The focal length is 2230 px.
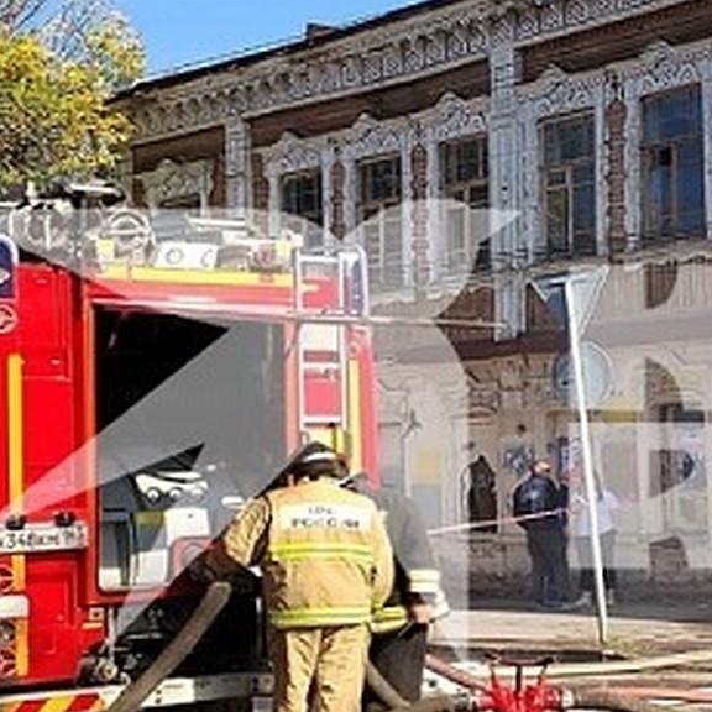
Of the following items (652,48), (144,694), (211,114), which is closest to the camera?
(144,694)

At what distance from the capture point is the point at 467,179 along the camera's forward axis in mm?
29367

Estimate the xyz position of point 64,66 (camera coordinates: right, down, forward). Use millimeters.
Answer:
(-4291, -4277, 33258)

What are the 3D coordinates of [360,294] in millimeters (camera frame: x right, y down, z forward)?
(23, -319, 11632)

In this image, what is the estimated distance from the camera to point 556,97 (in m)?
27.6

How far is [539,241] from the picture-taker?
91.8ft

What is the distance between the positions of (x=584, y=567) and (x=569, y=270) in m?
3.71

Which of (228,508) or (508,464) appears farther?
(508,464)

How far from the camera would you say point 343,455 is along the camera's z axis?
11531 mm

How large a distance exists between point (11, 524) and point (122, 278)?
1.31m

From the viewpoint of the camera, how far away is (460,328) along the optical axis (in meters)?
29.3

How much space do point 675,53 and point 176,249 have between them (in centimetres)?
1596

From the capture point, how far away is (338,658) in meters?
10.1

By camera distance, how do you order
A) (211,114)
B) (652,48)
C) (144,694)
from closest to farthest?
(144,694)
(652,48)
(211,114)

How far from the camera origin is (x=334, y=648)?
1010 centimetres

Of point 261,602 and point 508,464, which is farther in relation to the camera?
point 508,464

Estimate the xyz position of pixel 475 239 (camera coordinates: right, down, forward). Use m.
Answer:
(1.57, -1.54, 29.30)

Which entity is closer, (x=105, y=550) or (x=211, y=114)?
(x=105, y=550)

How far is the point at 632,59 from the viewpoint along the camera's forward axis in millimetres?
26568

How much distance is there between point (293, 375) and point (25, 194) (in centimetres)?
171

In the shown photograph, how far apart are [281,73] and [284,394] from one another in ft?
70.3

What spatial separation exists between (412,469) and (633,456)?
14.8 ft

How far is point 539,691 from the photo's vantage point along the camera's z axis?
31.4ft
